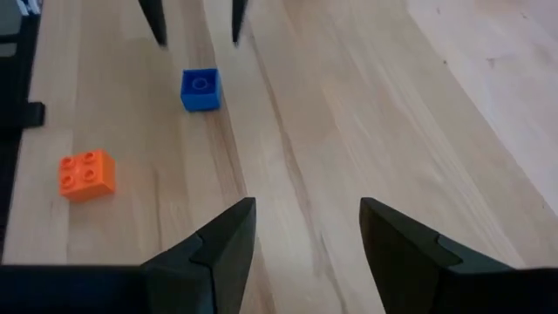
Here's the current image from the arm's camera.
Input: Please report the distance between the lens and pixel (236, 248). [centimeters] Number only.
Output: 7.7
Input: Depth estimate for pixel (144, 148), please. [centimeters] Number only.
Output: 24.6
Input: What's nearer the camera in this picture, pixel (281, 273) or pixel (439, 107)?
Output: pixel (281, 273)
Input: the camera and pixel (393, 68) more than 65 centimeters apart? Reply YES or NO.
Output: NO.
Input: Checking: how far is pixel (112, 96) from my camera right now, in centimeters? Number only.
Output: 27.1
Input: What depth would a depth sensor at the camera report for pixel (188, 39), in centimeters? Number only.
Output: 30.8
